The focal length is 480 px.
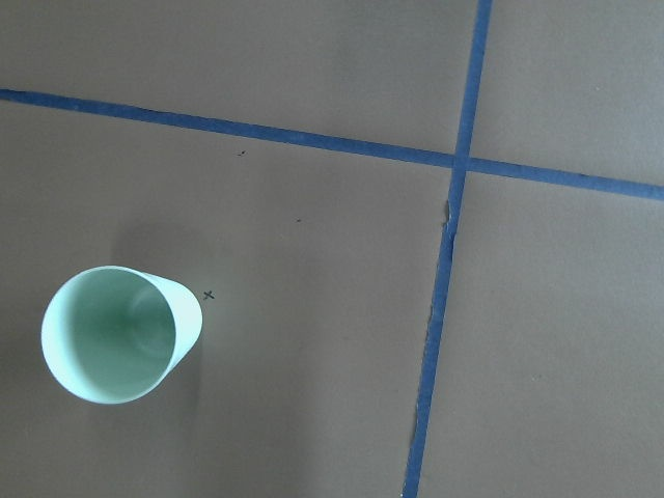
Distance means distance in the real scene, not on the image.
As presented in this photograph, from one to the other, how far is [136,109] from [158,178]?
55mm

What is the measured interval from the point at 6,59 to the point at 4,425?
271 millimetres

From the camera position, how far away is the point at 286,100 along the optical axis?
0.352m

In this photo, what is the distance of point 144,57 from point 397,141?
198 millimetres

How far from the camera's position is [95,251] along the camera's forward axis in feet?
1.152

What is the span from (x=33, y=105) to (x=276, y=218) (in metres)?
0.201

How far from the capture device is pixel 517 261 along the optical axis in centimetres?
34.4

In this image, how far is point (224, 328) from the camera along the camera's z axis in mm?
347

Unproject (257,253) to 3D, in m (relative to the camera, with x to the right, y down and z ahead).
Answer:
(-0.055, 0.005, 0.348)

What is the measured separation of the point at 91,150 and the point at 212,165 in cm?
9.0

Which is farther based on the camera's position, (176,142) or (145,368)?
(176,142)

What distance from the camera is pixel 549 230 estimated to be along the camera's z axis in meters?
0.344

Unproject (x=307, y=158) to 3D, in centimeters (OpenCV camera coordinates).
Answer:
(-1.9, -6.5, 35.0)

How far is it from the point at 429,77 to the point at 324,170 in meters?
0.103

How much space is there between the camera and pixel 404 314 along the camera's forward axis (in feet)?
1.129

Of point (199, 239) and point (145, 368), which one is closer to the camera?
point (145, 368)

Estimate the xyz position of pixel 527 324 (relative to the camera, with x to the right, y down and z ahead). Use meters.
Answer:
(0.138, 0.055, 0.342)

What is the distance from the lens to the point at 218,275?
1.143 feet

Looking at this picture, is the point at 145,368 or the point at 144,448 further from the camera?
the point at 144,448

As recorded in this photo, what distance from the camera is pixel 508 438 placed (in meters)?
0.339

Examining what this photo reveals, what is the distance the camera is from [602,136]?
13.63 inches
